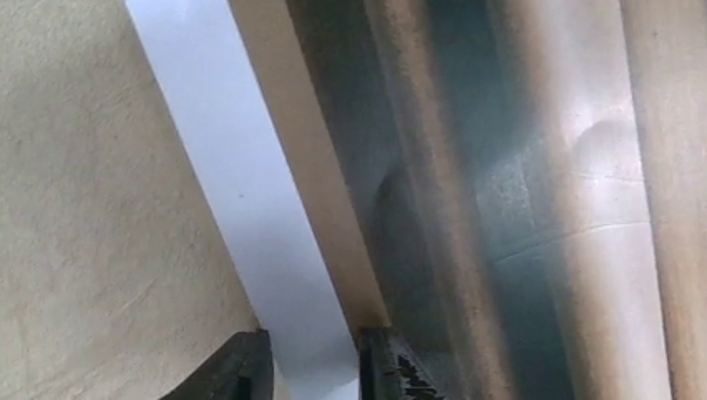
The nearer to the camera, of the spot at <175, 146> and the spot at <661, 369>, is the spot at <175, 146>.
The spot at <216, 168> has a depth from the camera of 13.9 centimetres.
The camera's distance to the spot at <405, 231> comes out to 14.6 centimetres.
